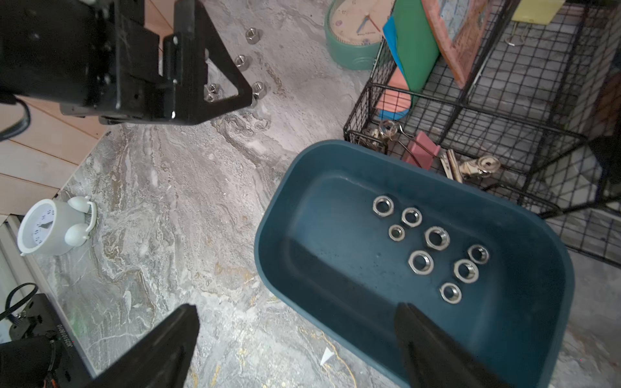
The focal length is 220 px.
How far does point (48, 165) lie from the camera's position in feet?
1.48

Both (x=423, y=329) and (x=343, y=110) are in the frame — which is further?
(x=343, y=110)

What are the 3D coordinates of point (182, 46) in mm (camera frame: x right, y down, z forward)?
(-64, -75, 121)

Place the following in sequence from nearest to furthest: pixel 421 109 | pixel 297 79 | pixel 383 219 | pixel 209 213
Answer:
pixel 383 219 < pixel 421 109 < pixel 209 213 < pixel 297 79

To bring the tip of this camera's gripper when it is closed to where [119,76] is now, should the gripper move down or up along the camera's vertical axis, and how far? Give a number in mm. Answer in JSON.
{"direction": "up", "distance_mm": 108}

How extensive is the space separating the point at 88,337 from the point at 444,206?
514mm

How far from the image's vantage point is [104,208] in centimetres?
38.9

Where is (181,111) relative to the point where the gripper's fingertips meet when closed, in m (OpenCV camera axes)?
(-0.070, -0.096, 0.035)

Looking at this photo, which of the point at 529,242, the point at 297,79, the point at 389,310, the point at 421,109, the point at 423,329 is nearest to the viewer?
the point at 423,329

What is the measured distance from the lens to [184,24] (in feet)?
0.40

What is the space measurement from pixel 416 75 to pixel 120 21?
0.863ft

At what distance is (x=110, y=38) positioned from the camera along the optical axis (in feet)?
0.38

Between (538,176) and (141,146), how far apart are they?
0.58 meters

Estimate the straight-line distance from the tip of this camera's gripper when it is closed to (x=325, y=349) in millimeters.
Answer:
191

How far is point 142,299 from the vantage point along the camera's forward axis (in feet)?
1.05

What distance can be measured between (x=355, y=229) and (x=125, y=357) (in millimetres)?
238

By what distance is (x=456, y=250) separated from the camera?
9.31 inches

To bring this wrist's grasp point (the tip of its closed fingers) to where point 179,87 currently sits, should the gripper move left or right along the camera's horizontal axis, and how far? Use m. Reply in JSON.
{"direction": "left", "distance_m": 0.069}

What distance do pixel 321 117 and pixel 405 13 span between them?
0.15 m

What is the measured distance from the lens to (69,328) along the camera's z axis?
13.26 inches

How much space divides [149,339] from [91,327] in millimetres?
395

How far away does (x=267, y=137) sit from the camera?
344mm

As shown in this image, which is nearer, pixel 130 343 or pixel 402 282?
pixel 402 282

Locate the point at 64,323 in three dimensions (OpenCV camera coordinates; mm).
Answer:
(-369, 195, 342)

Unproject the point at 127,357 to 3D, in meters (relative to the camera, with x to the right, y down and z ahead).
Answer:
(-0.051, 0.046, 0.065)

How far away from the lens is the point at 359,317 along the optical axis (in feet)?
0.79

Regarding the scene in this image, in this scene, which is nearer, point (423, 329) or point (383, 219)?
point (423, 329)
